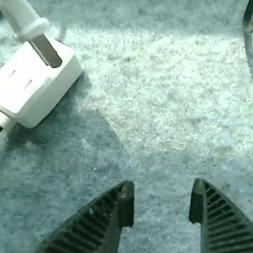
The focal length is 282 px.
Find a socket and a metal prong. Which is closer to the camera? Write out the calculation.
Socket: at (30, 81), depth ≈ 14.9 cm
Metal prong: at (46, 49), depth ≈ 12.4 cm
Compare the depths: 12.4 < 14.9
Answer: metal prong
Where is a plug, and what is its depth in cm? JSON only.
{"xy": [15, 9], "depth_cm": 10.8}
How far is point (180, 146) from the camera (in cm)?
15.9
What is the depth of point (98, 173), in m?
0.155
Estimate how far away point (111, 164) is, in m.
0.156
